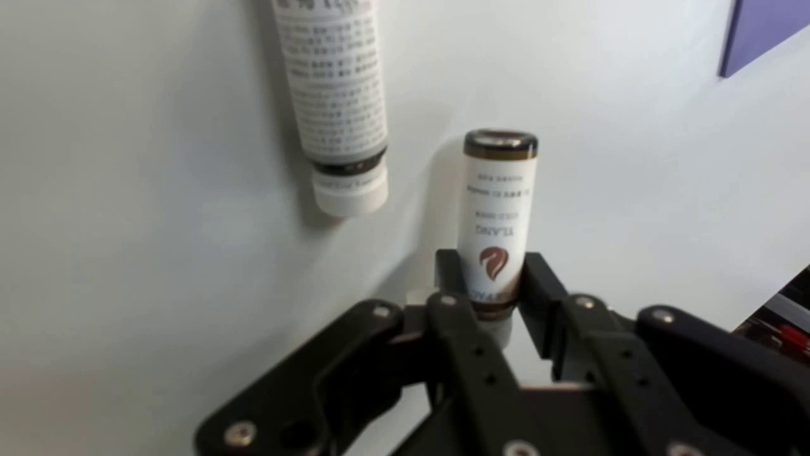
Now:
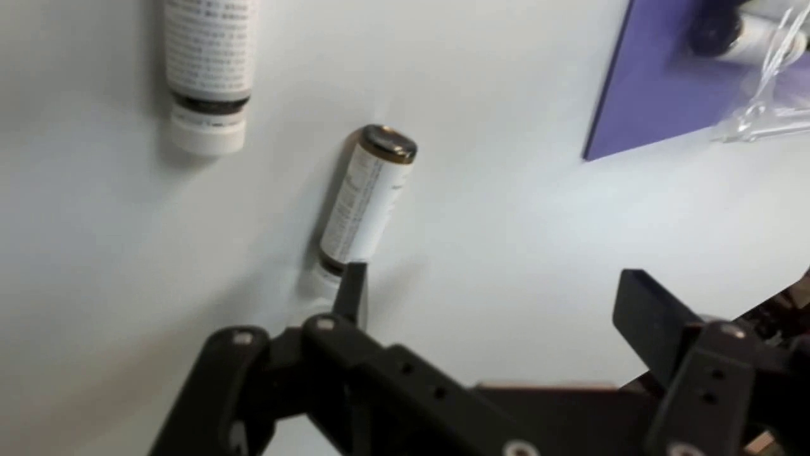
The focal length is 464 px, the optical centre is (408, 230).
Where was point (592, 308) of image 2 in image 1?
[736, 229]
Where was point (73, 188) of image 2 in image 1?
[234, 276]
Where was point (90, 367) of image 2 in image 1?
hidden
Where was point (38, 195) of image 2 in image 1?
[207, 293]
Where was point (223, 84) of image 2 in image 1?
[367, 140]
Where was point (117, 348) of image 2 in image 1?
hidden
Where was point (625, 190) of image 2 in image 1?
[767, 95]
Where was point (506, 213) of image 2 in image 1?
[641, 162]
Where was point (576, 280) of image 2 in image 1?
[718, 207]
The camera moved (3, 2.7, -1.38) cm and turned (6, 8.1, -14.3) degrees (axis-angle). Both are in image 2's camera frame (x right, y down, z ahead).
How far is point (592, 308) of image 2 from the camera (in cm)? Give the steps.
Match in image 1: (736, 229)
Lens distortion: small
With the camera's turn undone = (736, 229) rotated by (-6, -8.1, 14.3) degrees = (635, 343)
Disparity in x = 635 - 592 = 43 px
Pixels from centre = 635 - 408 = 227 px
Depth = (focal length * move right - pixels from centre * move ahead) / disparity = (464 * 3 - 227 * (-1.38)) / 43 = (1392 - (-313.26)) / 43 = 1705.26 / 43 = 39.7 cm
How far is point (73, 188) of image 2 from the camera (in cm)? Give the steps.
Match in image 1: (234, 276)
Lens distortion: small
With the camera's turn undone = (234, 276) rotated by (-6, -8.1, 14.3) degrees = (139, 273)
Disparity in y = 273 - 188 = 85 px
Pixels from centre = 273 - 230 = 43 px
Depth = (focal length * move down - pixels from centre * move ahead) / disparity = (464 * 2.7 - 43 * (-1.38)) / 85 = (1252.8 - (-59.34)) / 85 = 1312.14 / 85 = 15.4 cm
